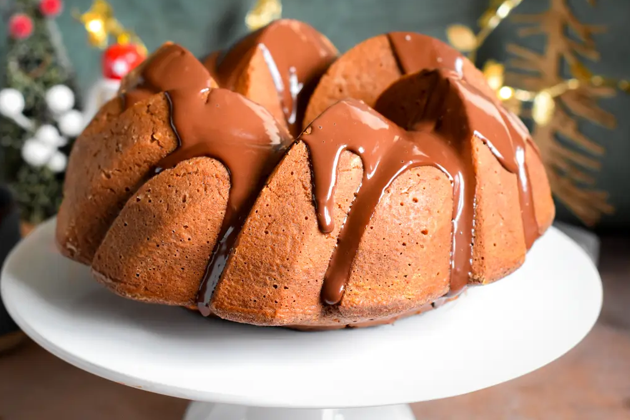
The cake stand rim located at (250, 399) from the bundt cake located at (308, 188), distance, in inches? Use a full sentence.
The cake stand rim located at (250, 399) and the bundt cake located at (308, 188) are 4 inches apart.
how far away is the spot at (97, 136) from the camera in this shot
Measure in inches. Use a full sentence.
From the lens, the spot at (97, 136) is about 23 inches away.
I'm checking: the bundt cake further than 9 inches from the camera? True or false?
True.
The cake stand rim — depth, in inches? Use a full sentence.
The cake stand rim sits 20 inches from the camera.
Give me the range from the camera to the spot at (247, 189). Measure in inches. Use a full sentence.
The spot at (247, 189) is at a depth of 21 inches.
